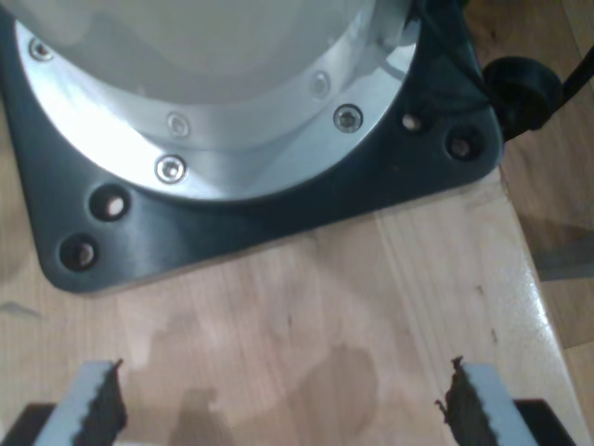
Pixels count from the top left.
### what is distance of pixel <216, 132> to the camera
Measure in cm. Just the number.
15

### Depth to the table located at <306, 308>, please. Measure in cm. Just the number.
17

### how far away is pixel <354, 343> from the camera in this shot
Measure in cm. Just the number.
17

### Checking: how far is pixel <48, 376> from my camera right now in cm? Just the number.
17

### What's the 3D distance the table located at <306, 308> to pixel <48, 376> in cm? Just the number.
8

